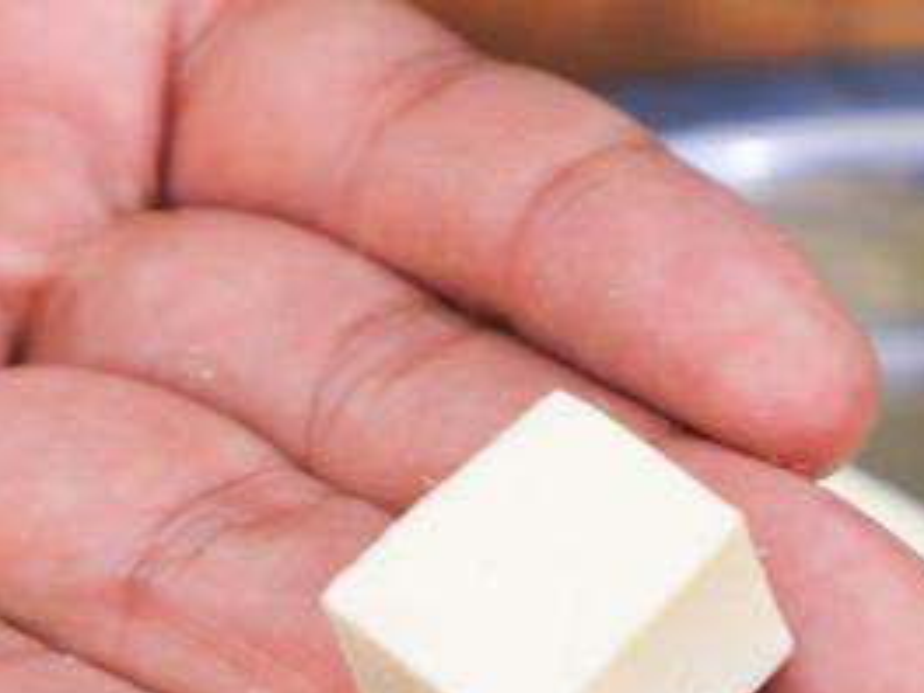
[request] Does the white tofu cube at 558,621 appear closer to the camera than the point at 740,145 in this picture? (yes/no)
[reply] Yes
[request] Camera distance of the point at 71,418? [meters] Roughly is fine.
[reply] 0.30
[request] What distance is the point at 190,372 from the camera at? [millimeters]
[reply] 305
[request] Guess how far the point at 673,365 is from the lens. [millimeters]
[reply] 288
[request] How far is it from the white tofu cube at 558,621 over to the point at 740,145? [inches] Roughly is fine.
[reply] 5
